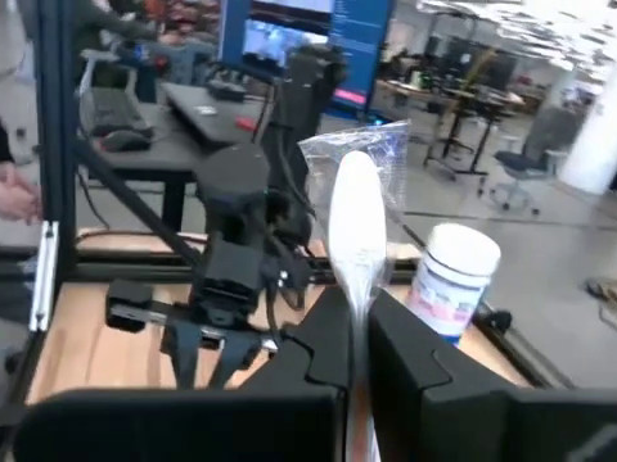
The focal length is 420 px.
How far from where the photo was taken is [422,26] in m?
5.130

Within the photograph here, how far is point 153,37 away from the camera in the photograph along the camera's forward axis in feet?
10.663

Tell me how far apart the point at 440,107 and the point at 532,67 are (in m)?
1.224

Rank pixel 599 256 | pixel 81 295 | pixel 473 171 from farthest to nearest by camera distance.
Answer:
pixel 473 171
pixel 599 256
pixel 81 295

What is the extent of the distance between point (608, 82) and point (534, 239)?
2785mm

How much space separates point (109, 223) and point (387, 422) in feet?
2.795

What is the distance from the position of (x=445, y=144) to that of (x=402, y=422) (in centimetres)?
567.1

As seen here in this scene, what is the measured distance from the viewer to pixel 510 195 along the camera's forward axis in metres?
5.099

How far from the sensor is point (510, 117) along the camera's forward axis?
5175mm

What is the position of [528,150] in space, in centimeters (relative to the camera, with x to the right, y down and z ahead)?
(246.9, -89.9, 462.9)

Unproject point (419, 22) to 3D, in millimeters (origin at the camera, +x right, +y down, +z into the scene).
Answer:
(1370, -2573, 5119)

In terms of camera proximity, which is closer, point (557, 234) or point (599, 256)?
point (599, 256)

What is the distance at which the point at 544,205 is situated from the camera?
16.575 feet

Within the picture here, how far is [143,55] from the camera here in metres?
3.280

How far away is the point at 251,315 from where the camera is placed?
0.369 metres

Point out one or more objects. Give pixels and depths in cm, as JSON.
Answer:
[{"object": "white wrapped toothbrush", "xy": [356, 231], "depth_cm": 10.1}]

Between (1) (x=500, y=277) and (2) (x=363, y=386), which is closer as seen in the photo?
(2) (x=363, y=386)

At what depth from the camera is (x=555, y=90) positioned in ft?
17.015
